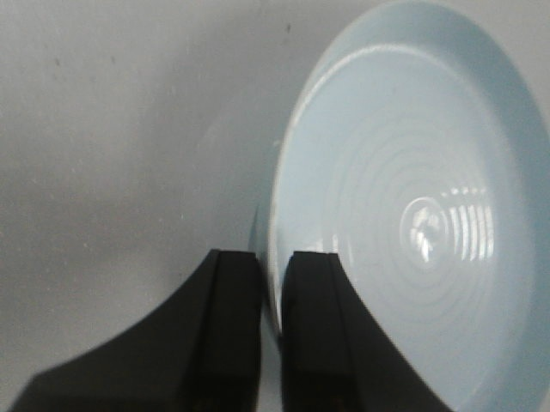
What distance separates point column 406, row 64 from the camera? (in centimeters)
approx. 18 centimeters

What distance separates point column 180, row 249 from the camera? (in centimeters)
approx. 16 centimeters

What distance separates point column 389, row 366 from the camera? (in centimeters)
approx. 7 centimeters

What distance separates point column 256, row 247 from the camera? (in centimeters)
approx. 17 centimeters

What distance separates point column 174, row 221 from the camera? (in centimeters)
approx. 16 centimeters

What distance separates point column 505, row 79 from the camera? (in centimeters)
approx. 20 centimeters

